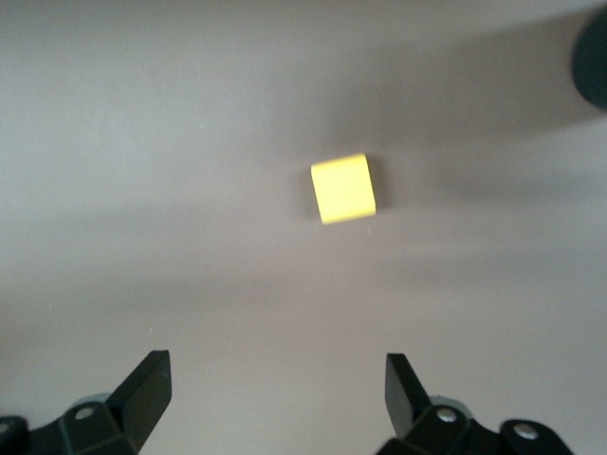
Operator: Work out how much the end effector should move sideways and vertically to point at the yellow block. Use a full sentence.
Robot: To aim the arm at the yellow block, jog it 4.4 centimetres right and 8.4 centimetres up.
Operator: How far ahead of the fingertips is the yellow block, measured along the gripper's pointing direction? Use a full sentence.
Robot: The fingertips would draw level with the yellow block after a forward move of 16.3 centimetres.
